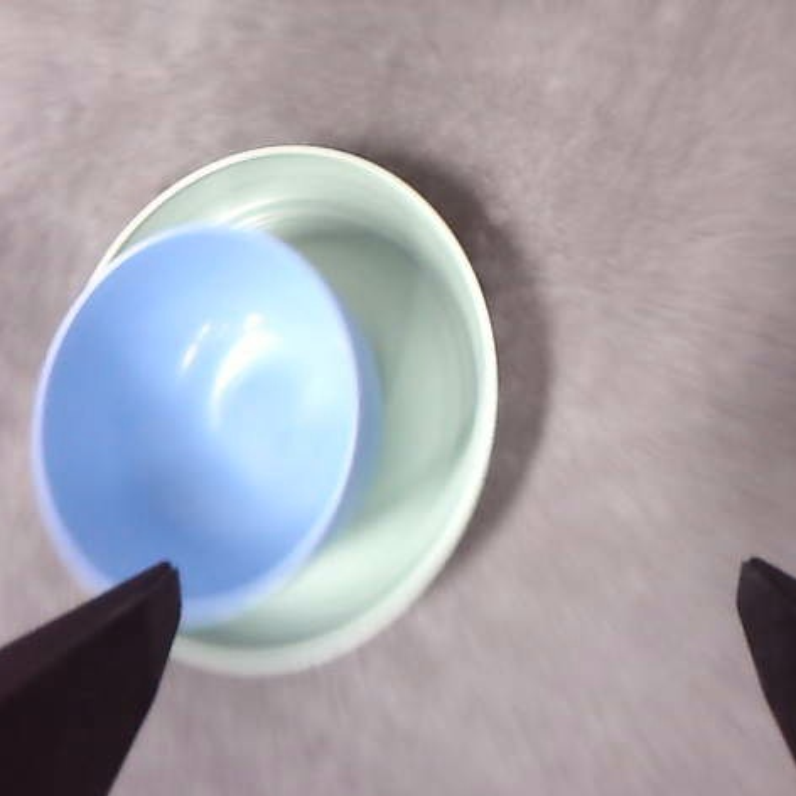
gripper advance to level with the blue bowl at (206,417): 0.18 m
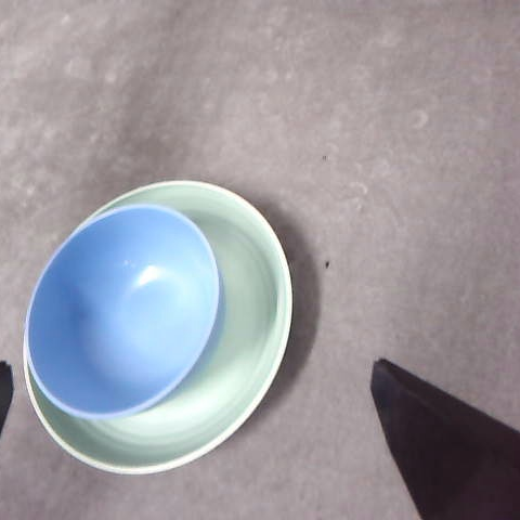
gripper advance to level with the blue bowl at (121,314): 0.21 m
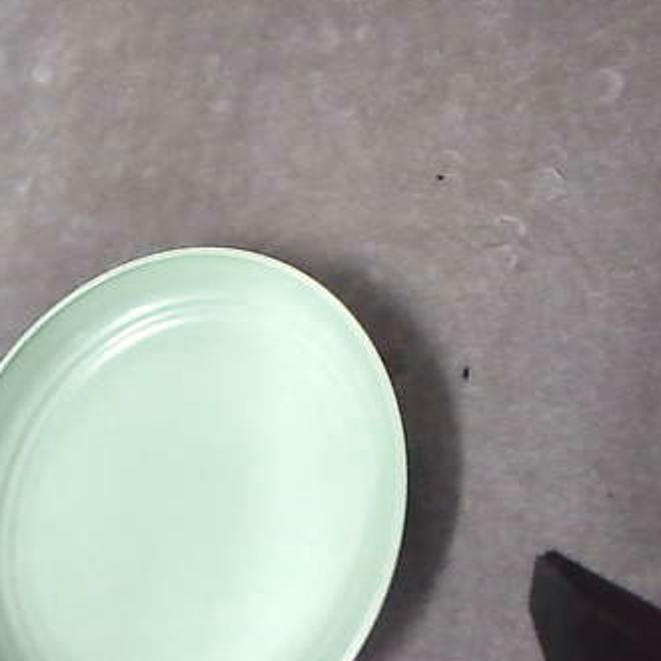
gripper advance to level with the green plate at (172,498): 0.20 m
